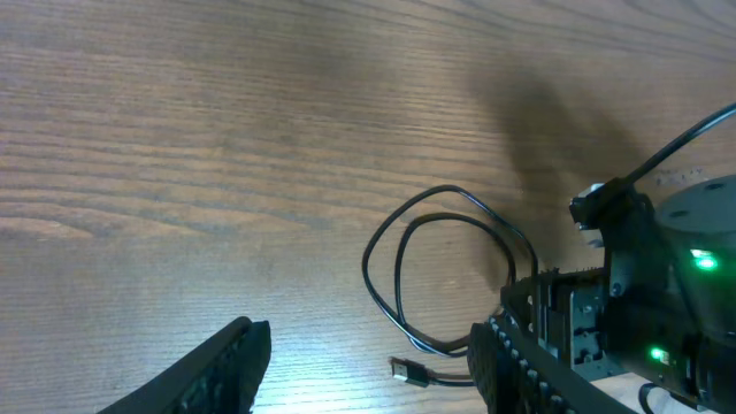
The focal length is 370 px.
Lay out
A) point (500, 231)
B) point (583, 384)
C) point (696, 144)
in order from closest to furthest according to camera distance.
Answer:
point (583, 384) < point (500, 231) < point (696, 144)

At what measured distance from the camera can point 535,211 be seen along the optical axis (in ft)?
1.230

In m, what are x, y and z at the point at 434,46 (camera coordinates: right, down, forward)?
(0.061, -0.156, 0.361)

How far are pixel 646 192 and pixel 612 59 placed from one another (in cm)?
15.5

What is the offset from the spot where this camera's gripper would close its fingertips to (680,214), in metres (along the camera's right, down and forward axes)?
(0.142, -0.030, 0.073)

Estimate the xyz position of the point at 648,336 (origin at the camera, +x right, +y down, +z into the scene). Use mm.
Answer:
(159, 74, 212)

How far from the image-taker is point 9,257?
26.2cm

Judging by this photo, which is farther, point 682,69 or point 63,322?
point 682,69

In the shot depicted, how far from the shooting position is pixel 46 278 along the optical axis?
0.874 feet

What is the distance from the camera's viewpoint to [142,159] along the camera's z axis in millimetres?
288

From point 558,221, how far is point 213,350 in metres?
0.381

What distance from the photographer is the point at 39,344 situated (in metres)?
0.263

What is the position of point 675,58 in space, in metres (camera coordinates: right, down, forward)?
(0.365, -0.179, 0.443)

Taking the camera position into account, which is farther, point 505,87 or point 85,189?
point 505,87

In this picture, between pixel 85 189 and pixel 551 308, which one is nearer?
pixel 551 308

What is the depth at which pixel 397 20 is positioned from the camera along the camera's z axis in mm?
353

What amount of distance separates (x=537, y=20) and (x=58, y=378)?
0.531 metres

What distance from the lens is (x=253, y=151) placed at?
12.21 inches

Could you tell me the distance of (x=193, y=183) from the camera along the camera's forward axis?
0.972 ft

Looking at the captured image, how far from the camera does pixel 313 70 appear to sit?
32.8cm

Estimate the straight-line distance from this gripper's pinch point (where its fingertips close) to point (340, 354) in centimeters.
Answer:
23.9

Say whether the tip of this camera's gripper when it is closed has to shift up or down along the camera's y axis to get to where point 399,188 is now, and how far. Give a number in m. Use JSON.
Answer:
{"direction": "up", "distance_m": 0.051}

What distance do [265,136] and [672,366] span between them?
12.25 inches

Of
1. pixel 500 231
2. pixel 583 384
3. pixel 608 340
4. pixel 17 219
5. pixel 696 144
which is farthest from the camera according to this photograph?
pixel 696 144

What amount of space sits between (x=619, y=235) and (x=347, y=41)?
0.266m

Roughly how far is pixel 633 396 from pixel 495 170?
0.280 meters

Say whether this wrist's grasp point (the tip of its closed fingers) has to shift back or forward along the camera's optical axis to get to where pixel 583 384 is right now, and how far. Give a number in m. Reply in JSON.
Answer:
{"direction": "back", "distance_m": 0.031}
